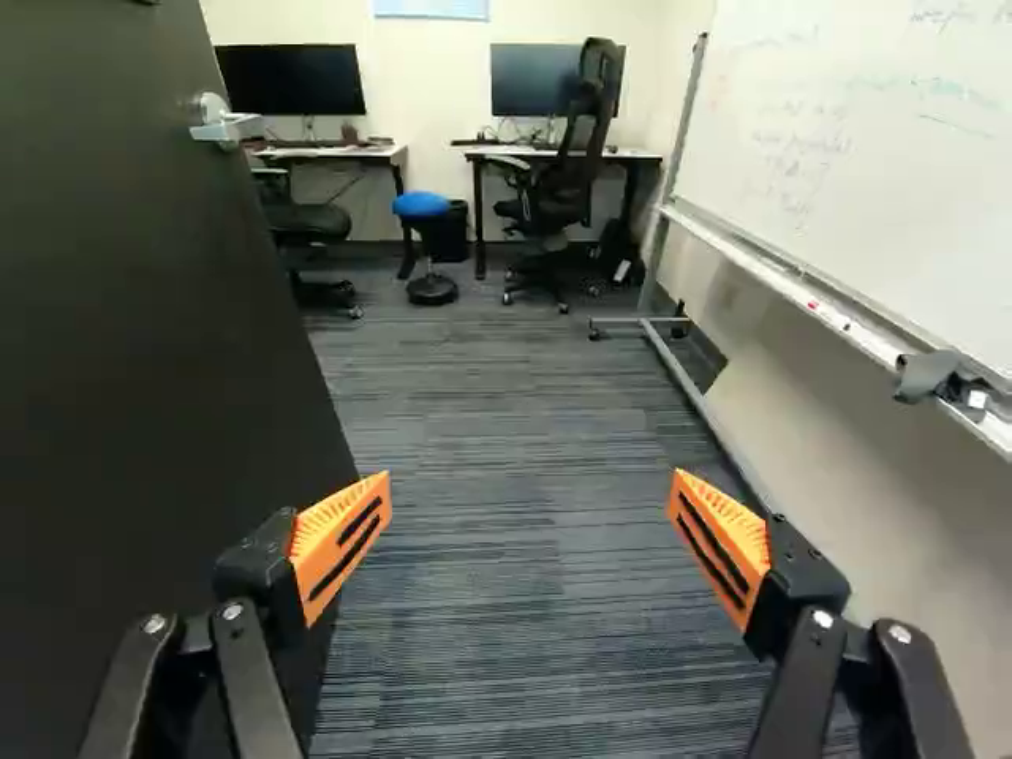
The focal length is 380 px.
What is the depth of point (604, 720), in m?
0.787
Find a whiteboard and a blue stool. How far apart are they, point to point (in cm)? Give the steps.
Whiteboard: at (851, 127), depth ~ 79.7 cm
Blue stool: at (422, 212), depth ~ 198.3 cm
Difference in the image plane ~ 129.7 cm
Depth difference = 198.3 - 79.7 = 118.6 cm
Distance = sqrt(difference in the image plane**2 + depth difference**2) = sqrt(129.7**2 + 118.6**2) = 175.7 cm
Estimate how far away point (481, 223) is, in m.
2.805
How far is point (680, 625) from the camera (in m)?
0.937
